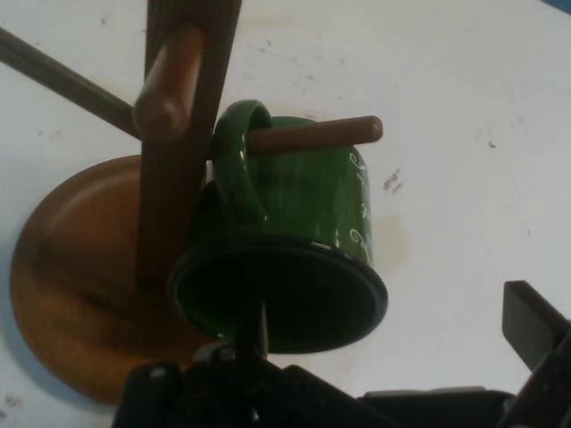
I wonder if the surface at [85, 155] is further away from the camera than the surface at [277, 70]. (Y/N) N
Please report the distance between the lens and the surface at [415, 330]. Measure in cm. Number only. 34
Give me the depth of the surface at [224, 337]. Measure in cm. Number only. 24
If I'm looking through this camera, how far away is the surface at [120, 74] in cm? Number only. 38
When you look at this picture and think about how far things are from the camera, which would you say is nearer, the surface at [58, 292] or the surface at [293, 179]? surface at [293, 179]
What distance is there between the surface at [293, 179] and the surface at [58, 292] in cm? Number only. 15
